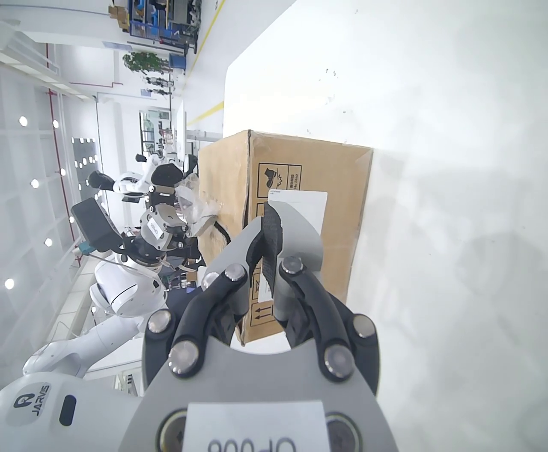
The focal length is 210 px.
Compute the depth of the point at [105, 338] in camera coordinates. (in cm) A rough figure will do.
57 cm

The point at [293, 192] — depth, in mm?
206 mm

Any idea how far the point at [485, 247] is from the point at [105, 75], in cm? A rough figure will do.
792 cm

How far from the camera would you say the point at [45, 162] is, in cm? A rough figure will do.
498 cm

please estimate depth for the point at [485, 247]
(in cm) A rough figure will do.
15 cm

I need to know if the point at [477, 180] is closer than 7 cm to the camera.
no

